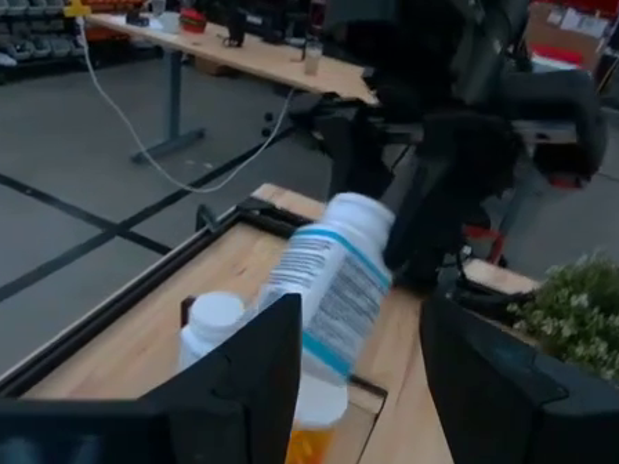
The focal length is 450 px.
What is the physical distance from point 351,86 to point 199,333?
1.960 meters

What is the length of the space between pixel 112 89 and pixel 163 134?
0.969m

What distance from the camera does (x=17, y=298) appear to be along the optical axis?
5.579 feet

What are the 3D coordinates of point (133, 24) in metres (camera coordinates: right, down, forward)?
(-0.897, -1.062, 2.330)

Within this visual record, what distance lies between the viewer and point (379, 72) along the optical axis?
0.827 feet

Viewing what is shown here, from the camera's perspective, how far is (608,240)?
9.713 ft

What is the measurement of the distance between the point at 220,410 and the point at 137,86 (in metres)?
4.322

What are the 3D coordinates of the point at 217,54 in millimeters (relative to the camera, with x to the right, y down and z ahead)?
(-435, -845, 2162)

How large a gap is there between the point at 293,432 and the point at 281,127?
341.6 cm

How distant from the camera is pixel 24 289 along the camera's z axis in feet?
5.734

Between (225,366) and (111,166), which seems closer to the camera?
(225,366)

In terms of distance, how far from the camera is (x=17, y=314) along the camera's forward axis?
1.643 meters

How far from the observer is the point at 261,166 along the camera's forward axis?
300.7 cm

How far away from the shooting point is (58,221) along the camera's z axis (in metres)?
2.150

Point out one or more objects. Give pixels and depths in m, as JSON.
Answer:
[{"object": "plant", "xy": [601, 321], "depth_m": 0.516}]

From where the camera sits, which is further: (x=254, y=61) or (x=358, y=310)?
(x=254, y=61)

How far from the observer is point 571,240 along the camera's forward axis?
2867 mm

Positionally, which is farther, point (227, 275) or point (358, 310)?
point (227, 275)
